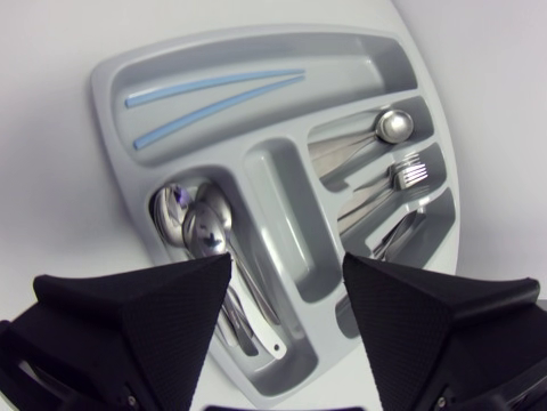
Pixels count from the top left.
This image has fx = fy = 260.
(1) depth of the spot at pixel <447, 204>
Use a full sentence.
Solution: From the viewpoint of this photo, the spot at pixel <447, 204> is 31.2cm away.
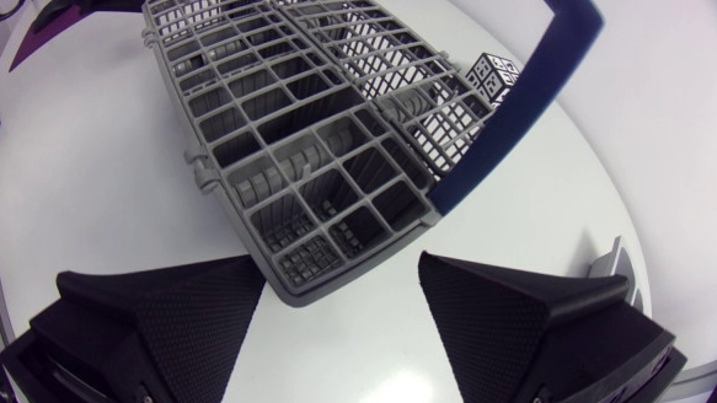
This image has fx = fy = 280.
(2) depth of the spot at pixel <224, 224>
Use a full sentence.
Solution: From the viewpoint of this photo, the spot at pixel <224, 224> is 19.5cm away.
